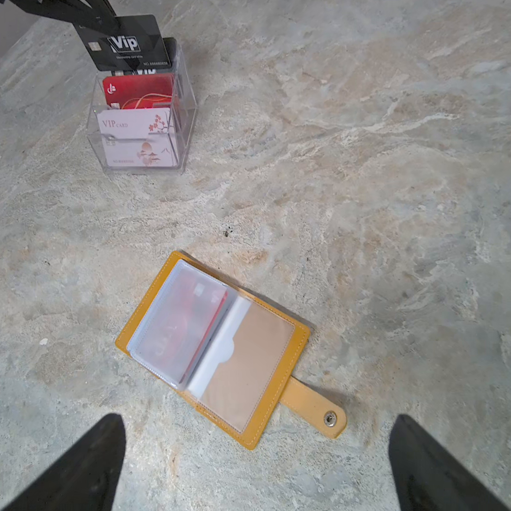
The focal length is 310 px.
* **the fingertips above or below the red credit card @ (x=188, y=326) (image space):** below
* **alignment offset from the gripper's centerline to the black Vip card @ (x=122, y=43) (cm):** left 13 / up 13
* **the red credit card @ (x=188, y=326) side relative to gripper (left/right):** left
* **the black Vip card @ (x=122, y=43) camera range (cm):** 33
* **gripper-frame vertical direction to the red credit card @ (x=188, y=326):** down
